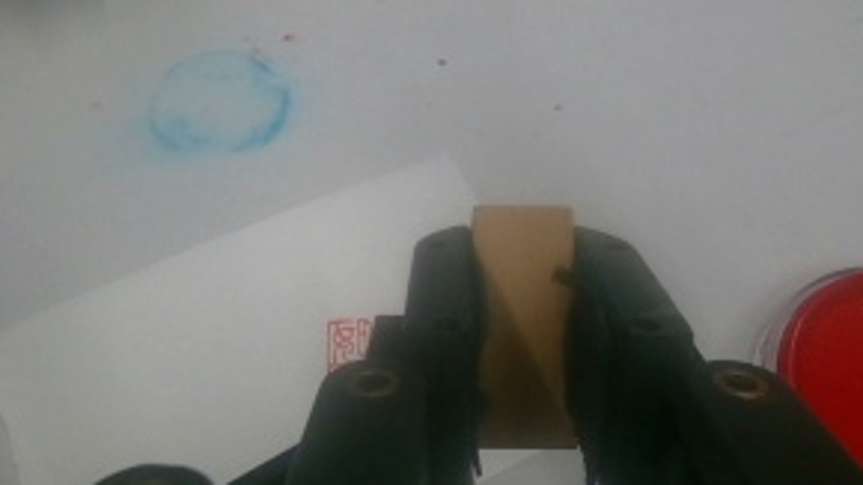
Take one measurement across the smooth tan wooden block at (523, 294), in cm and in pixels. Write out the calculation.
Actual size ≈ 3.7 cm
Opposite edges: (523, 206), (523, 447)
Size in the image = 447 - 206 = 241 px
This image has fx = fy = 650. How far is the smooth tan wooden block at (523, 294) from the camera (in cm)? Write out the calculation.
Depth = focal length * actual size / size in the image = 650 * 3.7 / 241 = 10.0 cm
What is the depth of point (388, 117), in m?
0.23
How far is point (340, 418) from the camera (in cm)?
6.6
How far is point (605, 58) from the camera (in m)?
0.24
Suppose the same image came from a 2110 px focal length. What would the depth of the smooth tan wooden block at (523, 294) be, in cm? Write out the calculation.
Depth = focal length * actual size / size in the image = 2110 * 3.7 / 241 = 32.4 cm
